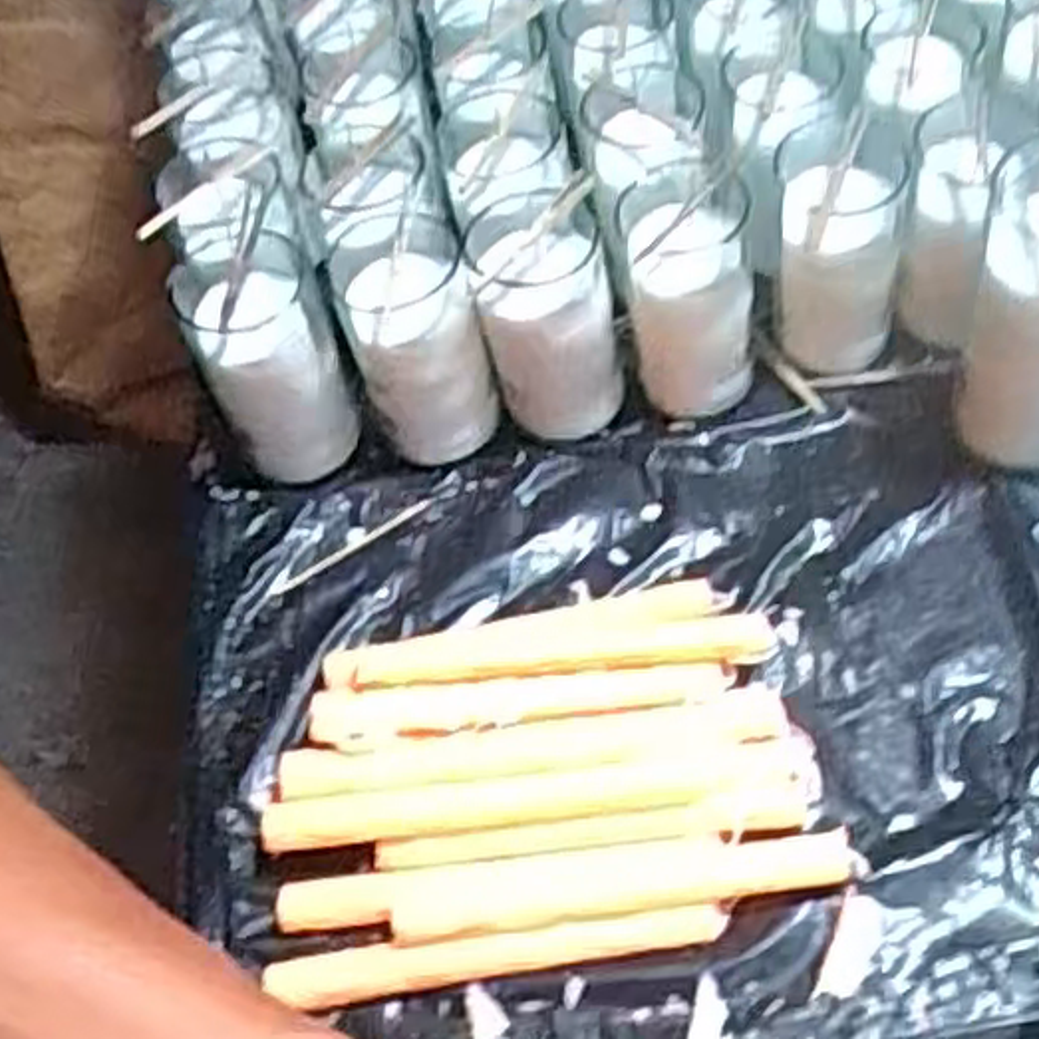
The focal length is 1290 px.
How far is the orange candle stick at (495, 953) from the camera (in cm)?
55.4
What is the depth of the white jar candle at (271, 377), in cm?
67.8
